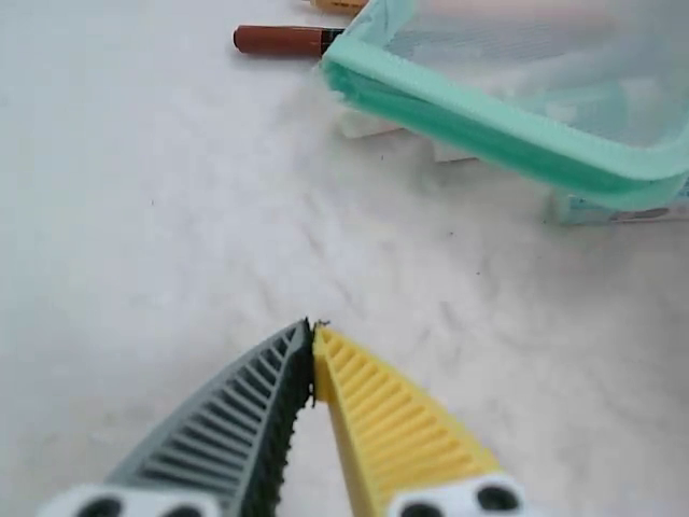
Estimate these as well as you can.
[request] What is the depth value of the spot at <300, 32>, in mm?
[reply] 223
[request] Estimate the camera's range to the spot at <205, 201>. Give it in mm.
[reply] 207
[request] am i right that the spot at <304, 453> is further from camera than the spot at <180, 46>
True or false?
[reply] False.
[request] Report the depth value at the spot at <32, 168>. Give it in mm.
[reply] 231
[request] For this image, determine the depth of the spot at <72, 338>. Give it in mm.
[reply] 195
